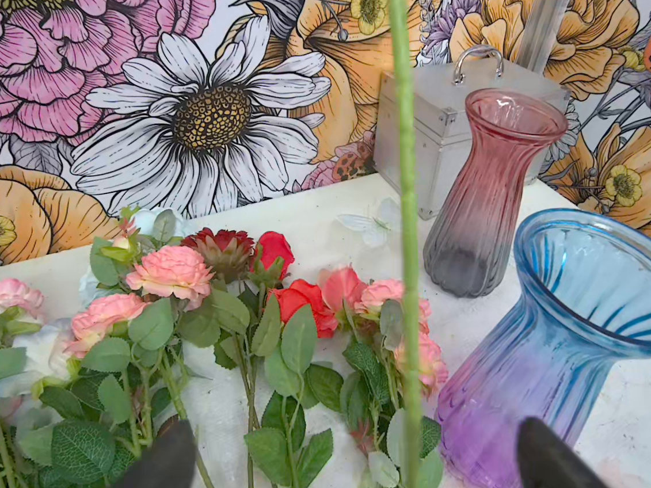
Need to know how much deeper the spot at pixel <443, 452> is than the spot at pixel <557, 274>. (Unit: inches) Round it. Format: JSON

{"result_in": 4}

Need to know how much deeper the spot at pixel <5, 231> is than the spot at pixel <350, 427>. (Unit: inches) Round it. Format: JSON

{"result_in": 5}

Need to know how much deeper the spot at pixel <328, 235> is than the spot at pixel <482, 293>. (Unit: inches) Round it. Format: JSON

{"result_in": 4}

Could you tell me how far apart the spot at pixel <328, 235> and the spot at pixel <178, 454> really are in inches? Round it. Format: JSON

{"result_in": 19}

Say the depth of the spot at pixel <178, 454>. (Unit: inches) Round it. Format: JSON

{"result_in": 4}

How far is the spot at pixel <443, 452> to the spot at pixel <557, 274> in inches? Round it. Format: JSON

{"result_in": 8}

